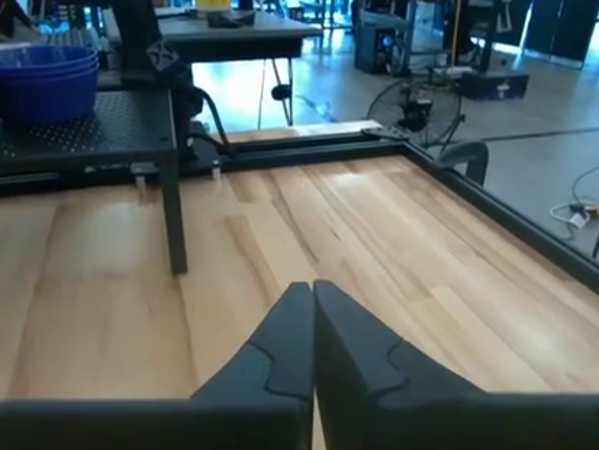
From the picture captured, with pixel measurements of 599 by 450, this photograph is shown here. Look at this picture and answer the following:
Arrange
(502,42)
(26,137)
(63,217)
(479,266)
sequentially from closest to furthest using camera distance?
(26,137), (479,266), (63,217), (502,42)

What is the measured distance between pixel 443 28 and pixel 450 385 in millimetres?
4935

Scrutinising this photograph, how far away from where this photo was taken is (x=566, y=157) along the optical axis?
9.557 ft

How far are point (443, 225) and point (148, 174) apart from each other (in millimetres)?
394

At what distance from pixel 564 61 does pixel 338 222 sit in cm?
512.0

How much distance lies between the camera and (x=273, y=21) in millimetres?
1106

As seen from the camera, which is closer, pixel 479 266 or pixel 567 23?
pixel 479 266

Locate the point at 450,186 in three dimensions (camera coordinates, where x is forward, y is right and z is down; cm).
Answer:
(67.3, 20.8, -5.3)

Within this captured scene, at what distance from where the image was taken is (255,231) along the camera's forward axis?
55.3 cm

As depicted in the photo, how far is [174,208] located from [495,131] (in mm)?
3220

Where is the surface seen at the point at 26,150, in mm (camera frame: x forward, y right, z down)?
(391, -235, -64)

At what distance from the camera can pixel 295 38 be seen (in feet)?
3.386

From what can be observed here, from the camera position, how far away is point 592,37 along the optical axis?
14.796ft

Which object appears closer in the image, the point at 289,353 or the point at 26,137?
the point at 289,353

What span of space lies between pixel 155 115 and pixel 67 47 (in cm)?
12.4

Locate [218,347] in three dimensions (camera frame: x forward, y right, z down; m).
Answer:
(0.387, -0.068, 0.101)

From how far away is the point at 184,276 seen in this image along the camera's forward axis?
18.50 inches

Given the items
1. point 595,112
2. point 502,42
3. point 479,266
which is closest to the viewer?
point 479,266

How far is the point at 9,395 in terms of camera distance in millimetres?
334

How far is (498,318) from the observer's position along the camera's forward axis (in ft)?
1.429

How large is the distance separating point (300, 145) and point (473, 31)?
4.203 m

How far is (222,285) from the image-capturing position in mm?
461

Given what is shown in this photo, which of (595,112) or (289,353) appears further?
(595,112)
